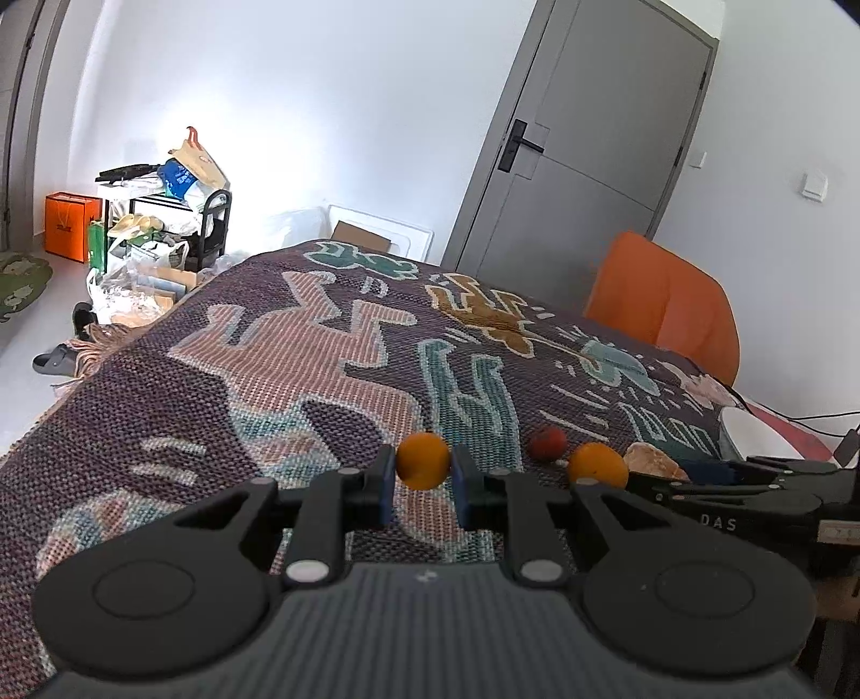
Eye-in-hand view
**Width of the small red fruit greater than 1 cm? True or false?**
True.

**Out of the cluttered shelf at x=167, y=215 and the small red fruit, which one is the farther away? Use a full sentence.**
Between the small red fruit and the cluttered shelf, the one that lies farther from the camera is the cluttered shelf.

